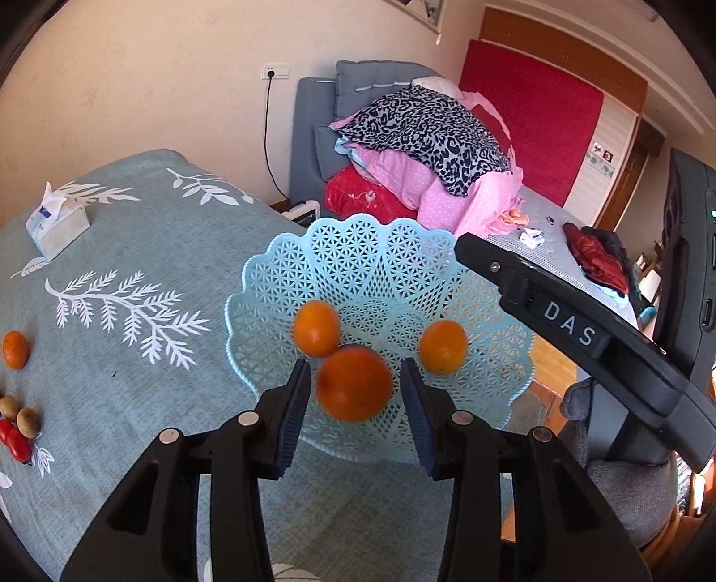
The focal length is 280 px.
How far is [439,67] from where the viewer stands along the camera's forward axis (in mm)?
2051

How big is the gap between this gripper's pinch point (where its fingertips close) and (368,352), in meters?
0.030

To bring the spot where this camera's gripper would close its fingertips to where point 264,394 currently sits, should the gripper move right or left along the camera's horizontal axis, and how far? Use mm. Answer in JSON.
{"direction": "left", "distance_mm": 33}

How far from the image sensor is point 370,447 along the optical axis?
120mm

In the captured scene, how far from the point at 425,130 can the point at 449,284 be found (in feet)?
3.803

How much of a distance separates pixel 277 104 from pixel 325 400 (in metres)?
1.554

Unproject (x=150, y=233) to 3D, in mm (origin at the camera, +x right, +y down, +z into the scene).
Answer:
(-259, -79, 273)

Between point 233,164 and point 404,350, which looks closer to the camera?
point 404,350

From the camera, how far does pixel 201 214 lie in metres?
0.307

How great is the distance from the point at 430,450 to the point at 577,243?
1.800 meters

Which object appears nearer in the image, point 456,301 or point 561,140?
point 456,301

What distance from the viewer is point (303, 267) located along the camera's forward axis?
240mm

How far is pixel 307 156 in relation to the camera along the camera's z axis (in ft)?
4.657

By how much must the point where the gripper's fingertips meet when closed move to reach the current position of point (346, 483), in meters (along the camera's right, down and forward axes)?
(-0.005, 0.082, 0.013)

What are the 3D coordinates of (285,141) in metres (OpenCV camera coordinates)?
(-0.402, -0.897, 1.392)

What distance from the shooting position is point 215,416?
0.526ft

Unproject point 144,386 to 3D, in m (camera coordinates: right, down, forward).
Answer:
(-0.162, 0.070, 0.158)

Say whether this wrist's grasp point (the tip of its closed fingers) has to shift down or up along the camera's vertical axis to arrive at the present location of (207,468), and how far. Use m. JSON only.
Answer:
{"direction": "down", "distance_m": 0.018}

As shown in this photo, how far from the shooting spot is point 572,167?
6.991ft

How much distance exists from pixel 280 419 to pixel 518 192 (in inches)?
96.53

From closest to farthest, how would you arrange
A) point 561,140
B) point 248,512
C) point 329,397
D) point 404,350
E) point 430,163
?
point 248,512, point 329,397, point 404,350, point 430,163, point 561,140

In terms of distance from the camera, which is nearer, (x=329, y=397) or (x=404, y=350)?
(x=329, y=397)

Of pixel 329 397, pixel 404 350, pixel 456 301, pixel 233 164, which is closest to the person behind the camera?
pixel 329 397

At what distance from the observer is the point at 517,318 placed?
0.282 ft

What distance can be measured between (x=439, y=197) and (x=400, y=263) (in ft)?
3.141

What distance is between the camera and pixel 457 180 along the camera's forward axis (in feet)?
3.331

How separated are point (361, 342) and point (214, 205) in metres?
0.272
